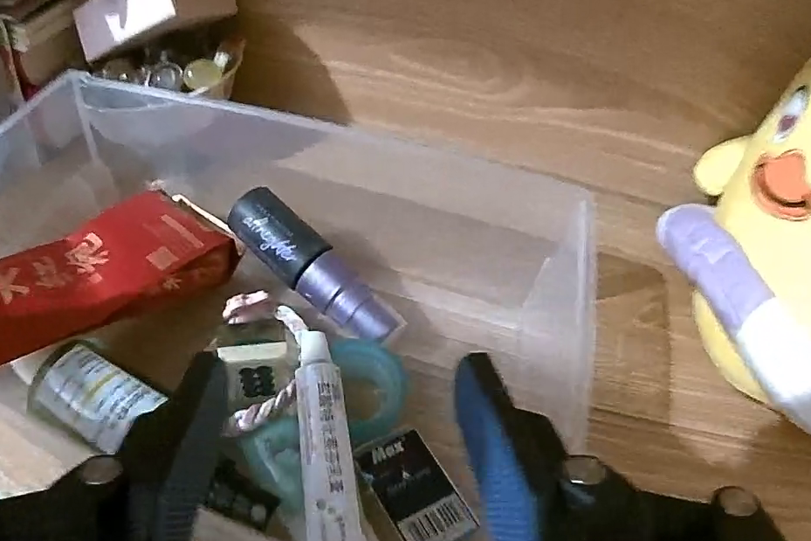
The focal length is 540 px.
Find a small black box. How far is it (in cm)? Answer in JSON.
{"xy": [418, 494], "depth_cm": 17.5}
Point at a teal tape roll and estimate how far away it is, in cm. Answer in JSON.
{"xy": [370, 367], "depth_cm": 20.0}
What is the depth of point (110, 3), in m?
0.27
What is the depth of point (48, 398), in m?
0.16
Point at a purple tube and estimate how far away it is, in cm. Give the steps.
Position in the image: (313, 267)
Endpoints: (238, 200), (386, 338)
Apparent span = sqrt((386 - 238)^2 + (338 - 200)^2) = 202 px
Real span ≈ 8.7 cm
Depth = focal length * real span / apparent span = 540 * 8.7 / 202 = 23.3 cm
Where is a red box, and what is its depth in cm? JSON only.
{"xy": [86, 280], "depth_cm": 20.3}
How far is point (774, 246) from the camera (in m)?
0.16
